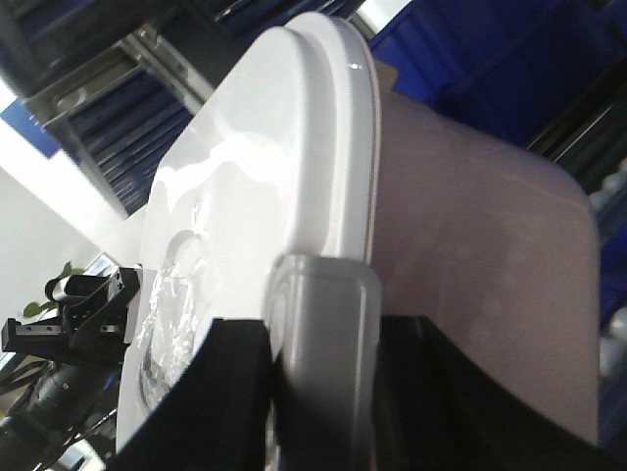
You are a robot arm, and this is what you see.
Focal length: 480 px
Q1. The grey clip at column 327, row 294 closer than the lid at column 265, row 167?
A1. Yep.

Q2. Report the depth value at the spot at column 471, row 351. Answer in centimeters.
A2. Somewhere near 15.5 centimeters.

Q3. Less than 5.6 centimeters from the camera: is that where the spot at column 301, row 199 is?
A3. Nope.

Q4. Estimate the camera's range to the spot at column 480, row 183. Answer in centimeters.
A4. 16.4 centimeters, roughly.

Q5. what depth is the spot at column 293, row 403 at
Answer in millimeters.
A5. 97 millimeters from the camera.

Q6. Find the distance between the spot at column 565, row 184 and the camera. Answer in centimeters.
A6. 19.7 centimeters, roughly.

